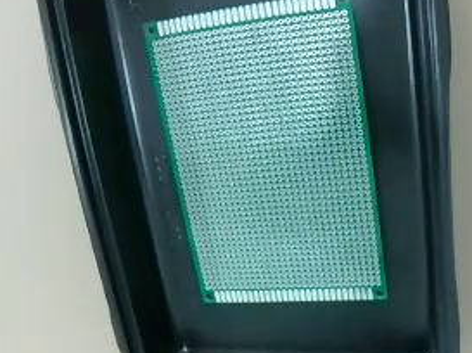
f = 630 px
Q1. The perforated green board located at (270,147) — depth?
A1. 232mm

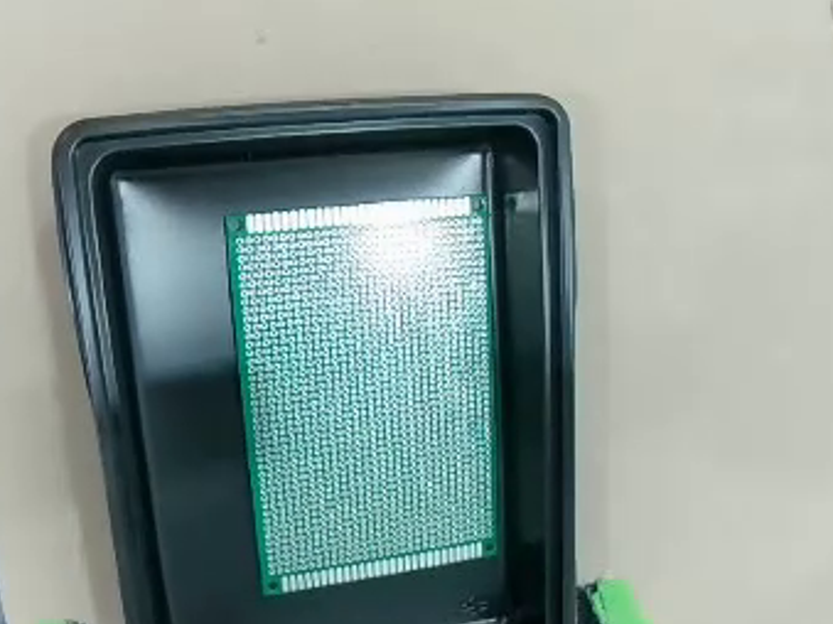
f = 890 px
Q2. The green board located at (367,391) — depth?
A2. 270mm

